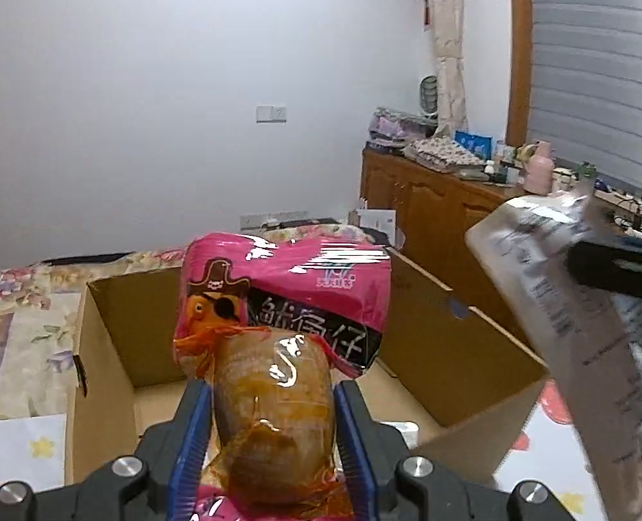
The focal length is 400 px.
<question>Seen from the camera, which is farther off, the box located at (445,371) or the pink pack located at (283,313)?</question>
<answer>box</answer>
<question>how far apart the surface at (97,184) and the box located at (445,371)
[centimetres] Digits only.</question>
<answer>186.6</answer>
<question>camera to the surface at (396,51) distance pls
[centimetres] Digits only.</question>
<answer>213.6</answer>
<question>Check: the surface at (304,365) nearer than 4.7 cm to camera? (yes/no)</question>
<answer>no</answer>
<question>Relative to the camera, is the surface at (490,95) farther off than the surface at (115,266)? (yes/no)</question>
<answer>yes</answer>
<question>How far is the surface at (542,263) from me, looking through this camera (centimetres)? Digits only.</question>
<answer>14.6</answer>
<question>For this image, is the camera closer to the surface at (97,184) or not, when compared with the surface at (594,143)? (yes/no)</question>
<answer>no</answer>
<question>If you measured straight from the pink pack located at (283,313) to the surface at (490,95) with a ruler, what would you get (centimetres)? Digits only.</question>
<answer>214.9</answer>
